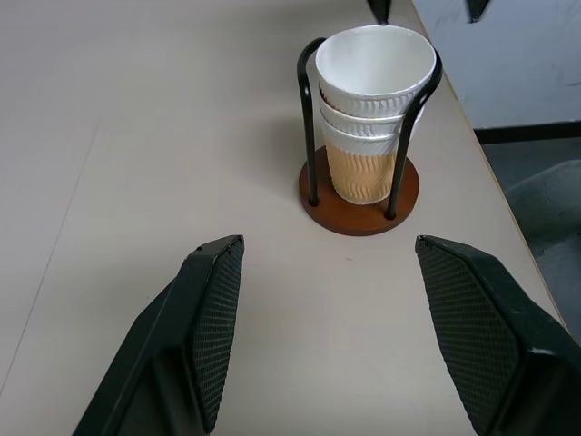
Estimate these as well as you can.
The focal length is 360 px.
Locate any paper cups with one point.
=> 372,117
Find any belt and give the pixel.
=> Not in view
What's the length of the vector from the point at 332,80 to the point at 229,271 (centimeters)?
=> 18.8
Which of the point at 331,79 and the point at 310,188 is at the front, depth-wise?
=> point at 331,79
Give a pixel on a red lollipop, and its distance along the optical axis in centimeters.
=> Not visible
